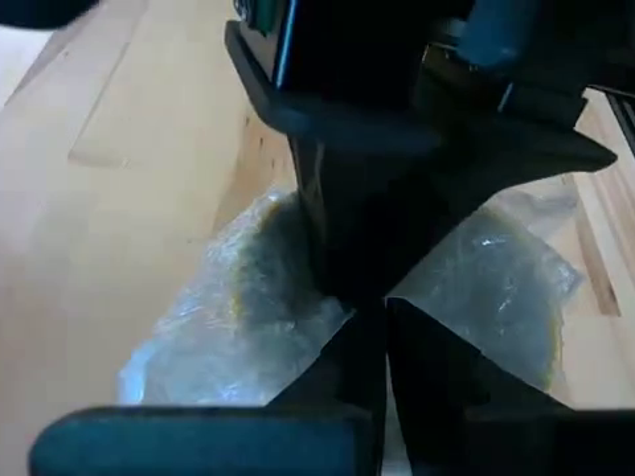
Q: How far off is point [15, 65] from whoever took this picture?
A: 9.3 inches
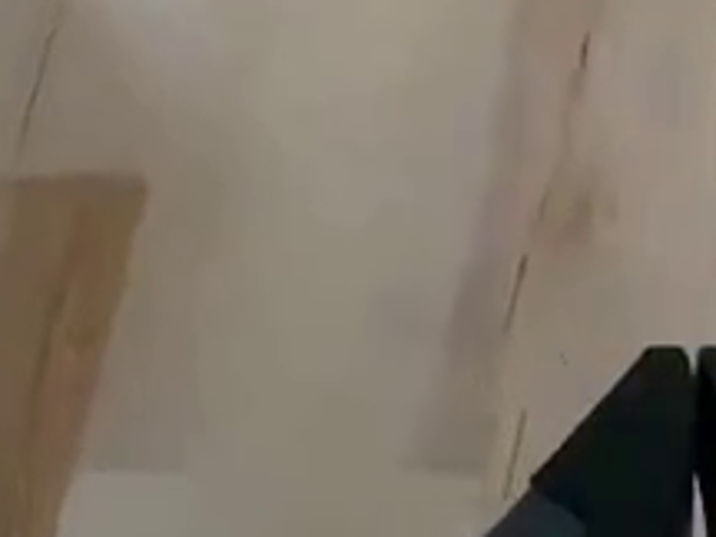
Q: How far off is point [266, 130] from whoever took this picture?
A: 11.0 inches
